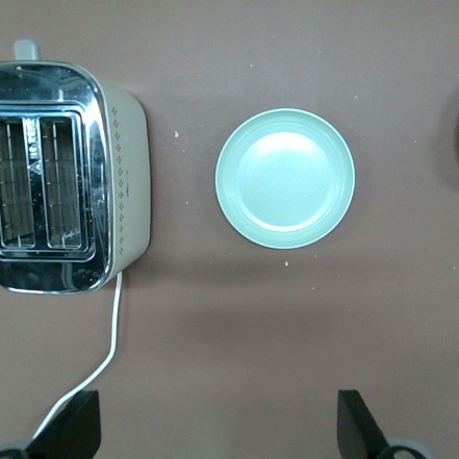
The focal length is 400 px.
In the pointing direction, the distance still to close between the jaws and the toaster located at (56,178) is 29.2 cm.
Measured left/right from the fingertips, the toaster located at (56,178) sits 20.1 cm to the left.
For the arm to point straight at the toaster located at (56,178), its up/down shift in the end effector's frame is 11.2 cm up.
